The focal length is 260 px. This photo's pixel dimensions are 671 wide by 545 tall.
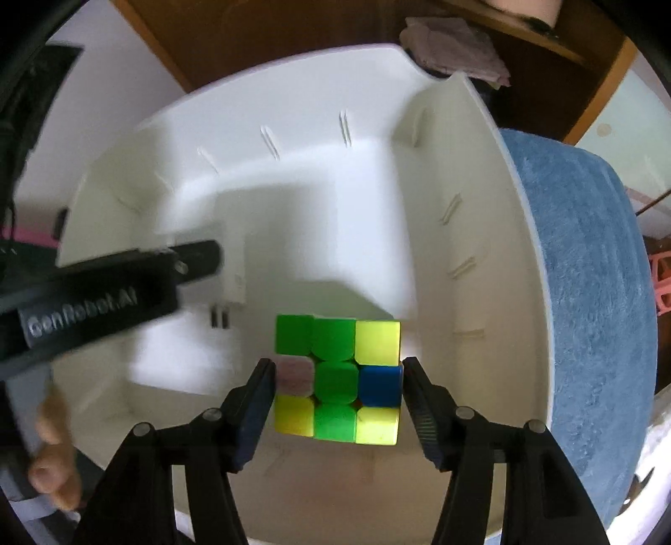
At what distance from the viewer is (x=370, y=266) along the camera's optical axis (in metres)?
0.163

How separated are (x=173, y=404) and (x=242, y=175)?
0.648 ft

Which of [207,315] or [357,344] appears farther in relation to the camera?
[207,315]

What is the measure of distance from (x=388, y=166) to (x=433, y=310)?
0.107 metres

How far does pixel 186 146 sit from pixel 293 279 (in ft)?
0.461

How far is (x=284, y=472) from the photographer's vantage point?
129mm

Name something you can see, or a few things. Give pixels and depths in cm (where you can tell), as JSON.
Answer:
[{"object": "white plug adapter", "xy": [233, 281], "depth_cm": 17.2}, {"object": "colourful puzzle cube", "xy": [336, 377], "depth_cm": 9.9}, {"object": "white plastic bin", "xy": [474, 176], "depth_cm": 10.0}, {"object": "blue towel-like cloth", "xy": [587, 273]}]

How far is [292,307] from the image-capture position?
0.165m

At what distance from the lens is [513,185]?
0.072m

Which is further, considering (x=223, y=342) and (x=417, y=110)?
(x=223, y=342)

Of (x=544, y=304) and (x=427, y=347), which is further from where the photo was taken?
(x=427, y=347)

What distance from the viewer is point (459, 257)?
0.437 ft

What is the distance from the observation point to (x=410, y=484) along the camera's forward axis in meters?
0.124

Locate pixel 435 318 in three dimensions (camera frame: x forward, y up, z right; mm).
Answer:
(149, -14, 58)

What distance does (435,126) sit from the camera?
4.98 inches

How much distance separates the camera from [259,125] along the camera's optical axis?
0.491 feet

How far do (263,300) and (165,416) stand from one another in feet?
0.456

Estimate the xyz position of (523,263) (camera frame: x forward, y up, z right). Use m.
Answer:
(0.074, 0.012, 0.065)
